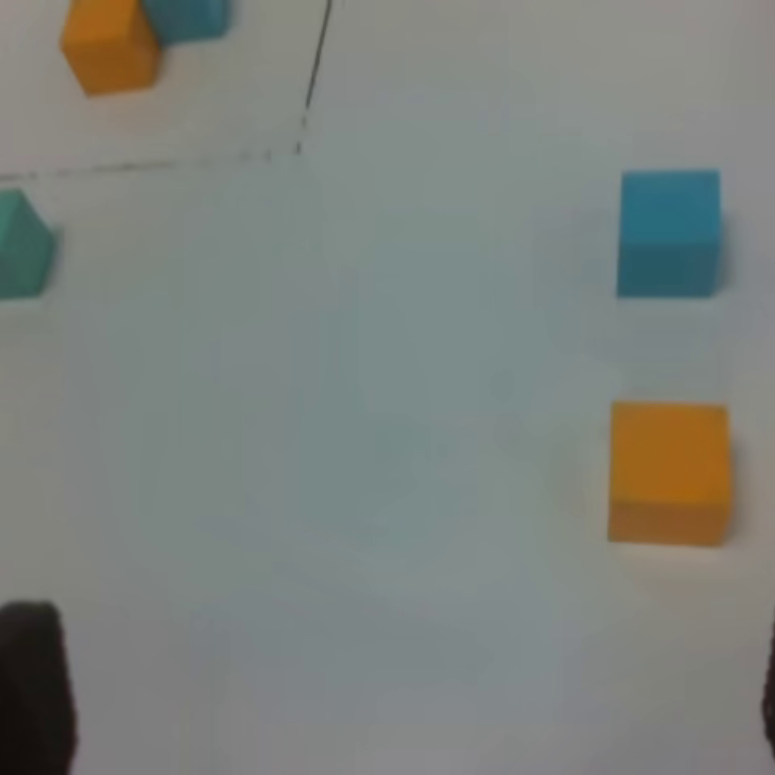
Question: Where should a robot be, right or left of the orange block at 669,472, to pull it away from the side edge of the picture it's nearest?
A. left
B. right
Answer: A

Question: Sweeping sideways from the photo's centre, which direction gets you to the blue block at 669,234 before you hit the edge, right or left?
A. right
B. left
Answer: A

Question: A scanner reads this picture one horizontal line at a time, beginning with the bottom line. Which of the blue block at 669,234 or the orange block at 669,472 does it reach first?
A. the blue block
B. the orange block
Answer: B

